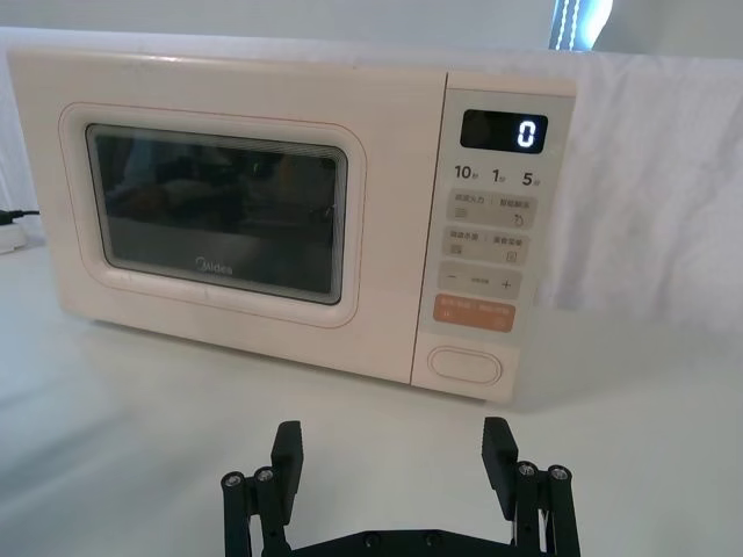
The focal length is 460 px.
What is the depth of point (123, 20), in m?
0.711
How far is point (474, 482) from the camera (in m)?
0.306
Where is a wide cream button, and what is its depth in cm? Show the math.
Position in the image: (467, 364)
Opposite edges: (427, 359), (502, 371)
Span in pixels = √((502 - 427)² + (371 - 359)²) = 76 px
Actual span ≈ 5.8 cm
Depth = focal length · actual span / span in pixels = 460 · 5.8 / 76 = 35.1 cm
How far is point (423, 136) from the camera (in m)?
0.304
